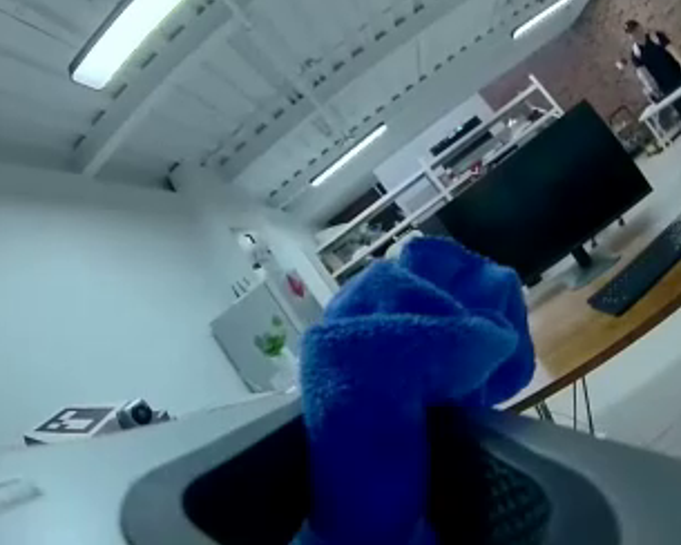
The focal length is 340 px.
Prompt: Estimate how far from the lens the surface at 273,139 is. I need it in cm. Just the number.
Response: 314.5

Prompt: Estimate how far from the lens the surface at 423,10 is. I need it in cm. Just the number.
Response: 260.7

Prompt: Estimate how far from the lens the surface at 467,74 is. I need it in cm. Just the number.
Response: 367.3

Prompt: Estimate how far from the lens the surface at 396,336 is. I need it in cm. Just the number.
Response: 8.2

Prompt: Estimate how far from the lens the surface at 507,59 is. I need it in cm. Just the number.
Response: 353.4

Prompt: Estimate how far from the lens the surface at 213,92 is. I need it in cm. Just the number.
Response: 227.4

